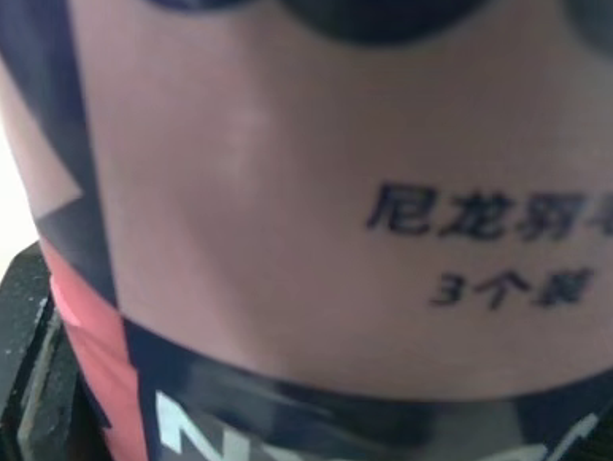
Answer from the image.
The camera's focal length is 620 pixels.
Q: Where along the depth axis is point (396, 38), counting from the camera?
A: around 0.035 m
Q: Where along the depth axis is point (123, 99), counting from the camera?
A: around 0.040 m
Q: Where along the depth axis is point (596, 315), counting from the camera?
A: around 0.053 m
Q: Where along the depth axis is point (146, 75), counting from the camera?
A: around 0.038 m
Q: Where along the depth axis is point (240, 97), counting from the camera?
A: around 0.038 m
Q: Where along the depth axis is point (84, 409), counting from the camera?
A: around 0.063 m
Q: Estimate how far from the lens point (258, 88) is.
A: around 0.038 m
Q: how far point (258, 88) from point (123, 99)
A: around 0.009 m
